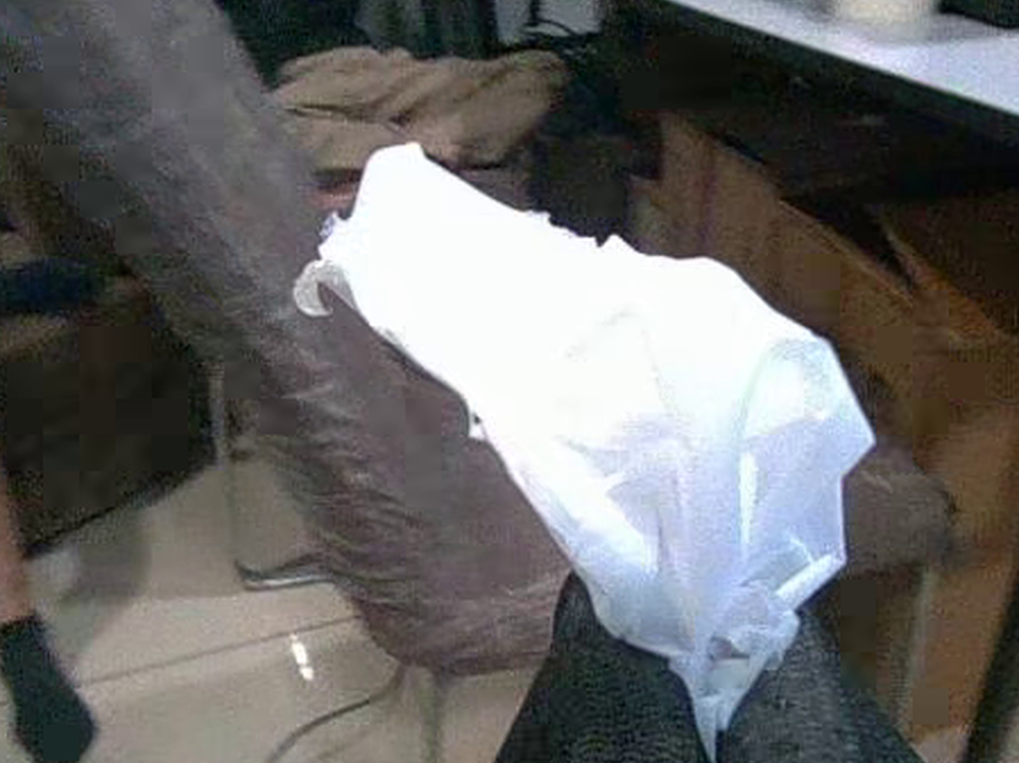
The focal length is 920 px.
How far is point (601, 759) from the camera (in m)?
0.061
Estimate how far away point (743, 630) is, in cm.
6.9
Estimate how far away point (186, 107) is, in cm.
47.9
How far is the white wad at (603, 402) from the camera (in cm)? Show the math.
True span ≈ 2.7 cm
Endpoints: (517, 481), (740, 279)
Span in the image = √((740 - 517)² + (481 - 279)²) = 301 px
Depth = focal length × true span / span in the image = 920 × 2.7 / 301 = 8.3 cm
